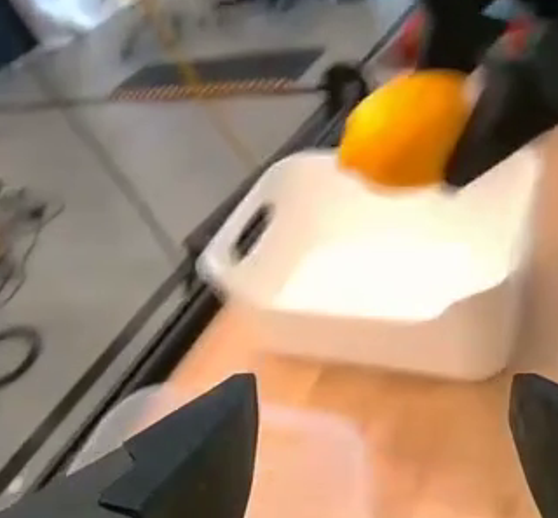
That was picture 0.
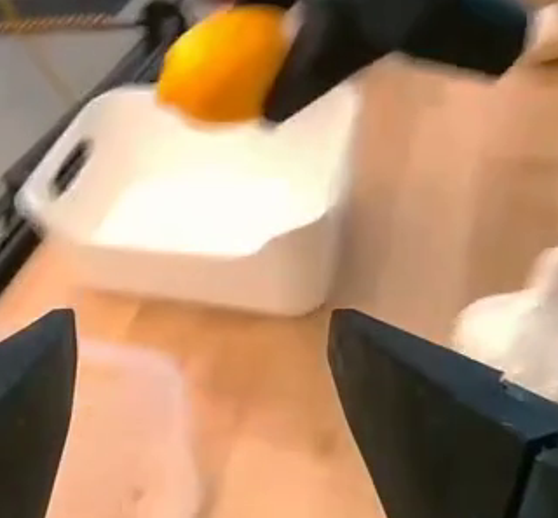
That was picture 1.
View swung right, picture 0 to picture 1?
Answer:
yes
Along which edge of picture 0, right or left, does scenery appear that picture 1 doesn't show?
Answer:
left
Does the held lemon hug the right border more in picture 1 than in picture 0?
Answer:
no
